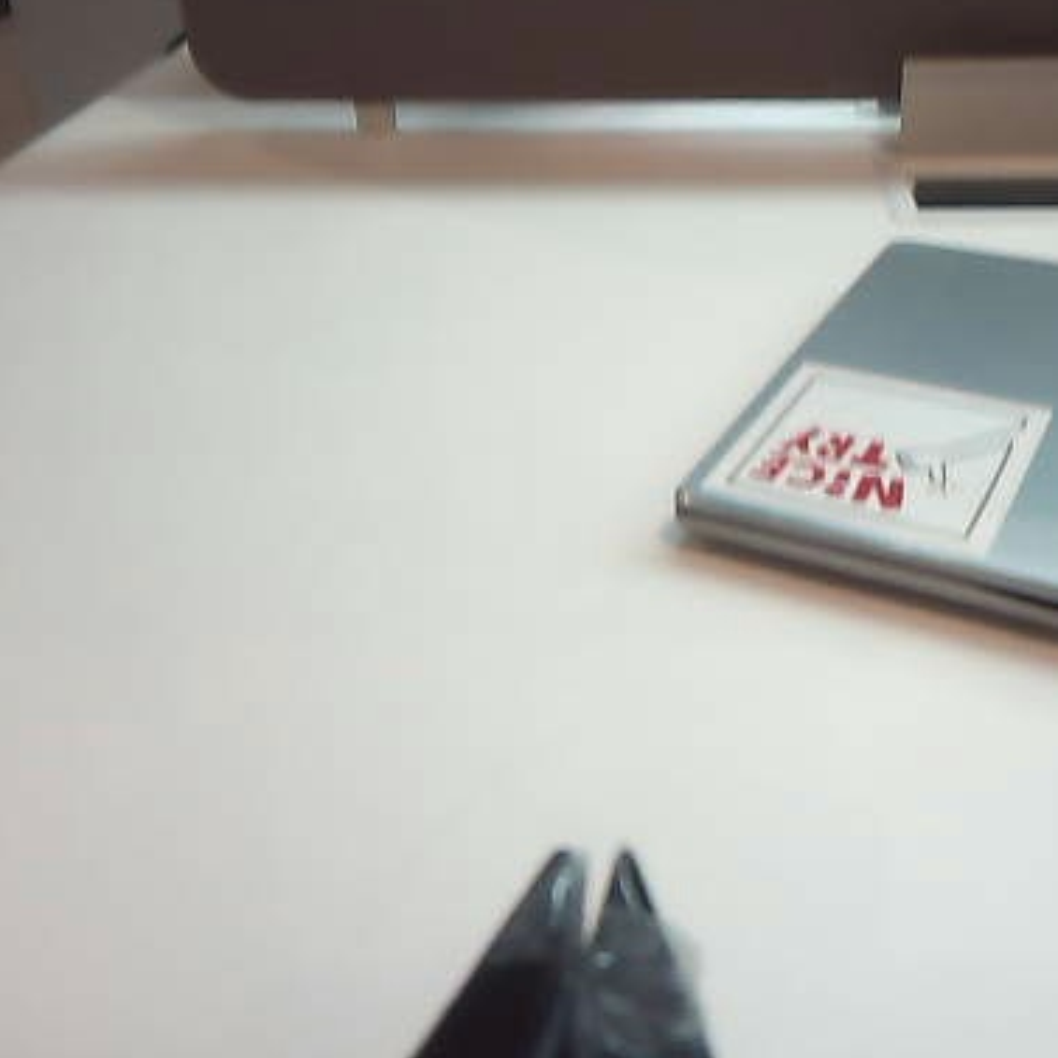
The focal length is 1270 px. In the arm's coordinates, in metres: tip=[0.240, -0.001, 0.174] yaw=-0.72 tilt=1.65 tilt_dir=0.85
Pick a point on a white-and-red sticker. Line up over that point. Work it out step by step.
White-and-red sticker: at (876, 461)
Where the gripper would land: below the picture
Offset right in the picture ~ 0.055 m
Offset up in the picture ~ 0.294 m
Picture right, in the arm's axes = (cos(yaw), sin(yaw)) = (cos(-0.72), sin(-0.72)) = (0.752, -0.659)
Picture up, in the arm's axes = (-sin(yaw), cos(yaw)) = (0.659, 0.752)
Move = offset right * picture right + offset up * picture up = 0.055 * (0.752, -0.659) + 0.294 * (0.659, 0.752) = (0.235, 0.185) m
New position = tip + move = (0.240, -0.001) + (0.235, 0.185) = (0.475, 0.184) m
Length of the move = sqrt(0.235**2 + 0.185**2) = 0.299 m
Already lined up (within 0.02 m)? 0.299 >= 0.02, so no
